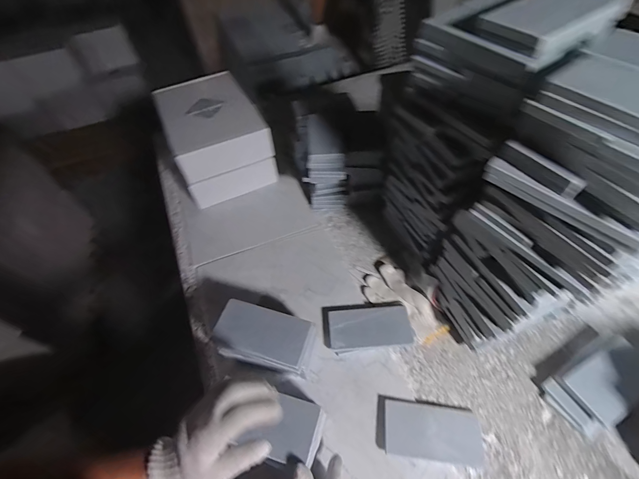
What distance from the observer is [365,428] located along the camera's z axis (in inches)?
20.08

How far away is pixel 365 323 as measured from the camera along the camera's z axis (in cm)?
59.6

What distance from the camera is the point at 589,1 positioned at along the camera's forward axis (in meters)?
0.34

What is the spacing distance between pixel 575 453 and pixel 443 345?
0.24 meters

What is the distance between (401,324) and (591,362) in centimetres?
31.1

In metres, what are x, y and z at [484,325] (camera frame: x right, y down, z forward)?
(0.266, 0.139, 0.507)

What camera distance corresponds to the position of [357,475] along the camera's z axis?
473 millimetres

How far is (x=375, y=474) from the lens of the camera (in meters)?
0.47

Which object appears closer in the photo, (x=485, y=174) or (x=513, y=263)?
(x=485, y=174)

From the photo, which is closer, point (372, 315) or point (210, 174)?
point (372, 315)

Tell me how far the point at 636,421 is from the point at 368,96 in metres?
1.11

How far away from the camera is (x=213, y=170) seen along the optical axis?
781mm

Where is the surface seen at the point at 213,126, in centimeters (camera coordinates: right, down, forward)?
(-29.0, -30.8, 86.1)

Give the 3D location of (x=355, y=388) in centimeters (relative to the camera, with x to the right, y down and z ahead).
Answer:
(6.2, 25.7, 54.5)

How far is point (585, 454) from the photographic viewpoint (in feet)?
1.60

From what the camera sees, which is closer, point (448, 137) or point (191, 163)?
point (448, 137)

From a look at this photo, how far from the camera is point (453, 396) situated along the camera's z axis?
54.1 cm

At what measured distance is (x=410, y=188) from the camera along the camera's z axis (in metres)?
0.58

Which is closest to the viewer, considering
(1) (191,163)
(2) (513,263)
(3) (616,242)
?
(3) (616,242)

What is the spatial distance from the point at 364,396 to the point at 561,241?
379mm

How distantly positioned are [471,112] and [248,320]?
0.44 meters

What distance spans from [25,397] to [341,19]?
7.602ft

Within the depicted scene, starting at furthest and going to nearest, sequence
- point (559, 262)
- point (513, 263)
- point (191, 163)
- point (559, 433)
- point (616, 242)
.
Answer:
point (191, 163) > point (559, 433) > point (513, 263) > point (559, 262) > point (616, 242)
